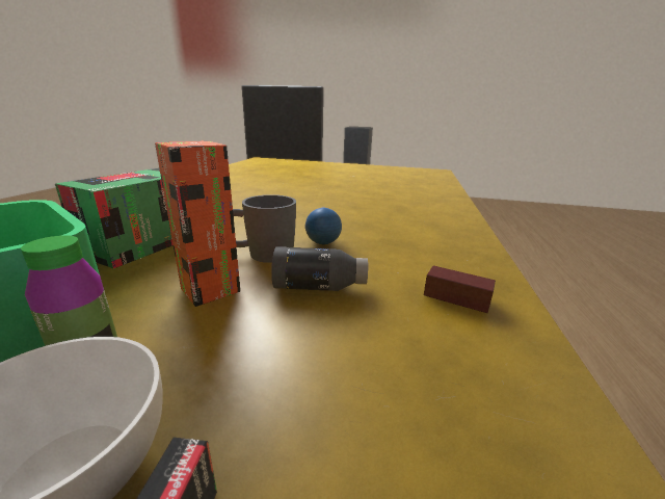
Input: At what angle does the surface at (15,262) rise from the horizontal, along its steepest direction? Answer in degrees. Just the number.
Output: 90
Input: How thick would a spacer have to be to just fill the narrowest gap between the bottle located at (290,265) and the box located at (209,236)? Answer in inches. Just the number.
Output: 1.5
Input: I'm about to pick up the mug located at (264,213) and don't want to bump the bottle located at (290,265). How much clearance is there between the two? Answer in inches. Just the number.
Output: 1.5
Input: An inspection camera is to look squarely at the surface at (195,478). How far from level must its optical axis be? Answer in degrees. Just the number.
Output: 1
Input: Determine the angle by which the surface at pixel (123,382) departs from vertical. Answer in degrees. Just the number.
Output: 25
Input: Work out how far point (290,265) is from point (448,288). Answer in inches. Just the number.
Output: 6.8
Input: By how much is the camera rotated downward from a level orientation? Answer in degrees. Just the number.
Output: 23
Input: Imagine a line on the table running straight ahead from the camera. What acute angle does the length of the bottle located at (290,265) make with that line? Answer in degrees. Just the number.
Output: 89
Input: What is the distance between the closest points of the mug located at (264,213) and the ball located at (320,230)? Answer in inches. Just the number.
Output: 0.9
